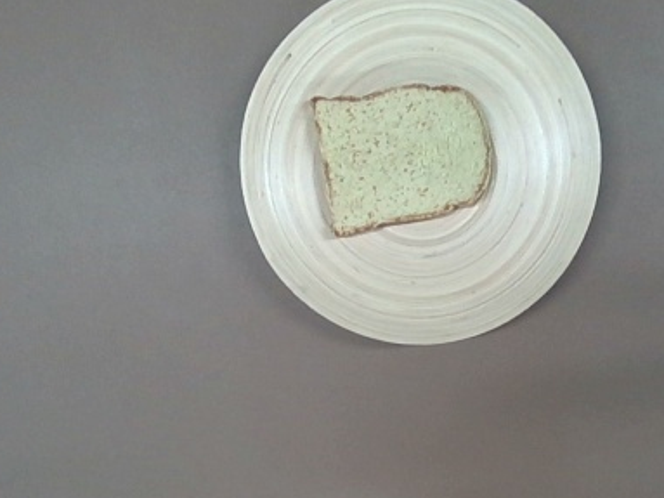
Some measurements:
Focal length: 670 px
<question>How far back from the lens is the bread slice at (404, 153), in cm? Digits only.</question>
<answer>57.3</answer>
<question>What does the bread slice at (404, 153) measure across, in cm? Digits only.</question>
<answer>14.4</answer>
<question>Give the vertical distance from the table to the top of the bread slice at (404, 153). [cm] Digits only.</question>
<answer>3.0</answer>
